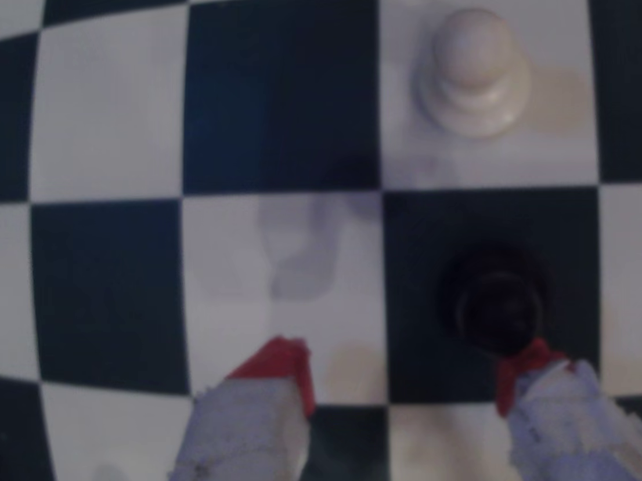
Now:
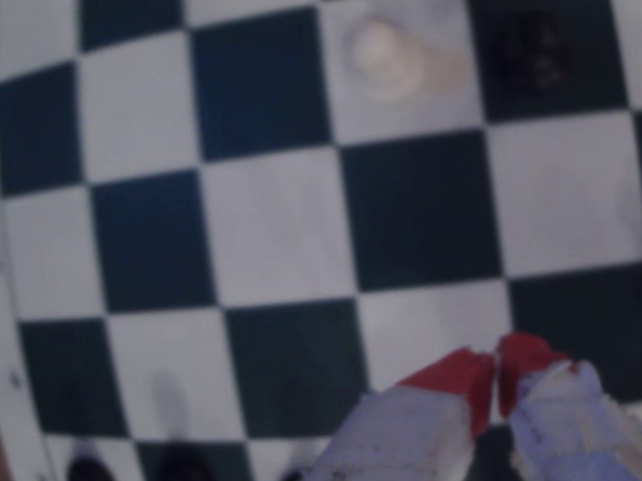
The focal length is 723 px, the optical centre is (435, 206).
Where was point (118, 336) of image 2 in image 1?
[51, 411]
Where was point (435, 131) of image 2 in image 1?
[530, 186]
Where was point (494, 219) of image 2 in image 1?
[599, 318]
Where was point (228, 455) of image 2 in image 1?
out of view
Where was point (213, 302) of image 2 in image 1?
[186, 391]
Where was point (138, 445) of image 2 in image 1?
out of view
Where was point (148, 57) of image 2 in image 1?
[132, 37]
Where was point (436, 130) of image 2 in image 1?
[532, 184]
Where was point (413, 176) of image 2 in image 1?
[492, 247]
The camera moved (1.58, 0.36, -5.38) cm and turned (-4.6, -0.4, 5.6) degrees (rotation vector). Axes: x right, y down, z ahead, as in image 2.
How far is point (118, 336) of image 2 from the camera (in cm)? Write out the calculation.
Match in image 1: (51, 411)
Lens distortion: too large to triangulate
Depth ≈ 17.9 cm
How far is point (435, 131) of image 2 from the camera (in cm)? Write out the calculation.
Match in image 1: (530, 186)
Lens distortion: small
Without the rotation = (530, 186) rotated by (4.6, 0.4, -5.6) degrees = (530, 118)
Disparity in x = 530 - 435 = 95 px
Pixels from centre = 530 - 435 = 95 px
Depth = (focal length × move right - pixels from centre × move ahead) / disparity = (723 × 1.58 - 95 × (-5.38)) / 95 = (1142.34 - (-511.1)) / 95 = 1653.44 / 95 = 17.4 cm
